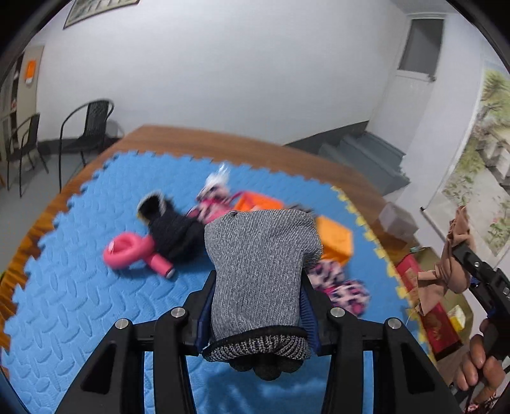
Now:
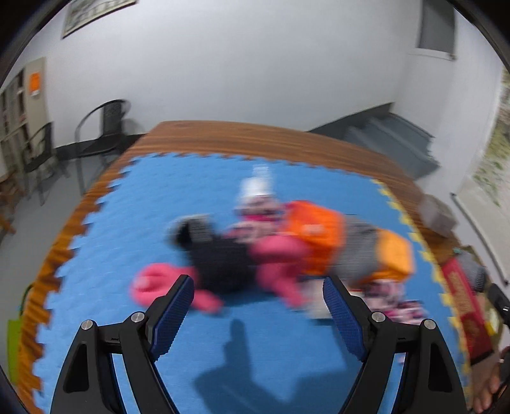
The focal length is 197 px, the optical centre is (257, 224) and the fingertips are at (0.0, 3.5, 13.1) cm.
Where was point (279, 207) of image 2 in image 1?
[228, 193]
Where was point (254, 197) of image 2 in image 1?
[208, 185]
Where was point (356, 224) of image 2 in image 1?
[294, 210]
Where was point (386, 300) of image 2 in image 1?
[323, 274]
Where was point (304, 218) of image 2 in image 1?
[248, 202]
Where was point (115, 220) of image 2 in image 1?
[94, 202]
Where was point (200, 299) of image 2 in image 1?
[155, 262]
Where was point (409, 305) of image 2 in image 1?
[349, 283]
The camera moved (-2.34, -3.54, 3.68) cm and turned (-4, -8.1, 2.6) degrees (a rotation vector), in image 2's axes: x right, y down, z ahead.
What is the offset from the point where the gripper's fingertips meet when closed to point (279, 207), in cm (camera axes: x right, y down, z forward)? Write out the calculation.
Match in image 1: (228, 193)
Lens distortion: small
Without the rotation = (228, 193) rotated by (4, 8.1, -2.6) degrees = (254, 180)
Shift in y = 180 - 207 = -27 px
Pixels from centre = 180 - 224 = -44 px
Depth = (focal length * move down - pixels from centre * move ahead) / shift = (197 * (-3.54) - (-44) * 3.68) / (-27) = (-697.38 - (-161.92)) / (-27) = -535.46 / (-27) = 19.8 cm
Right of the camera = (x - centre x) * depth / focal length = (279 - 257) * 19.8 / 197 = 2.2 cm
Down from the camera = (y - centre y) * depth / focal length = (207 - 224) * 19.8 / 197 = -1.7 cm
From the fingertips = (right, down, depth) - fingertips = (2.2, -1.7, 19.8) - (0.0, 3.5, 13.1) = (2.2, -5.2, 6.7) cm
Between the fingers? no
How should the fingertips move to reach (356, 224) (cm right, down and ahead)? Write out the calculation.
Match in image 1: (294, 210)
Lens distortion: too large to triangulate
Depth: about 15.7 cm
Right of the camera: about 8.6 cm
Down from the camera: about 0.1 cm
From the fingertips = (right, down, depth) - fingertips = (8.6, 0.1, 15.7) - (0.0, 3.5, 13.1) = (8.6, -3.4, 2.6) cm
Between the fingers? no
